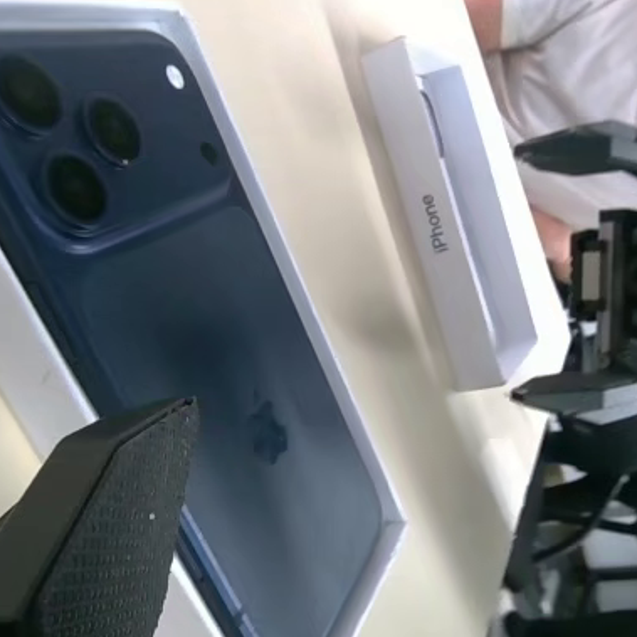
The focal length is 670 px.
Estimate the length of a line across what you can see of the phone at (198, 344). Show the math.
Actual size ≈ 16.3 cm
Endpoints: (26, 32), (343, 604)
Size in pixels = sqrt((343 - 26)^2 + (604 - 32)^2) = 654 px
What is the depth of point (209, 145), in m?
0.178
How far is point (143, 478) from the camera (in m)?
0.080
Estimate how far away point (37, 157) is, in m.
0.129
